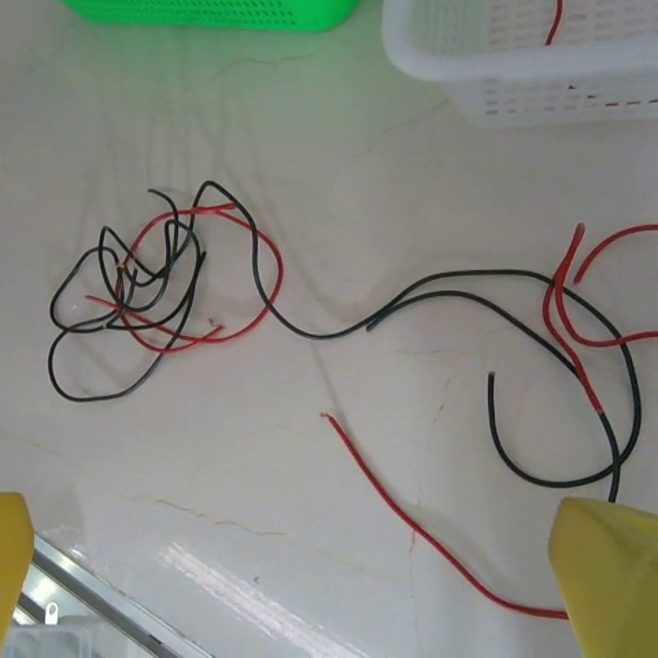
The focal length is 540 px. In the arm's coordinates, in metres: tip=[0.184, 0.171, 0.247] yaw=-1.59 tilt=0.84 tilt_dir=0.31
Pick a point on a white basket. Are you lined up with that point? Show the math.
White basket: pixel (625, 58)
Spot straight below the gripper: (430, 511)
Gap right in the picture ~ 0.107 m
Gap up in the picture ~ 0.186 m
Picture right, in the arm's axes = (cos(yaw), sin(yaw)) = (cos(-1.59), sin(-1.59)) = (-0.019, -1.000)
Picture up, in the arm's axes = (-sin(yaw), cos(yaw)) = (1.000, -0.019)
Move = gap right * picture right + gap up * picture up = 0.107 * (-0.019, -1.000) + 0.186 * (1.000, -0.019) = (0.184, -0.111) m
New position = tip + move = (0.184, 0.171) + (0.184, -0.111) = (0.368, 0.060) m
Distance to move = sqrt(0.184**2 + (-0.111)**2) = 0.215 m
Lined up (within 0.02 m)? 0.215 >= 0.02, so no
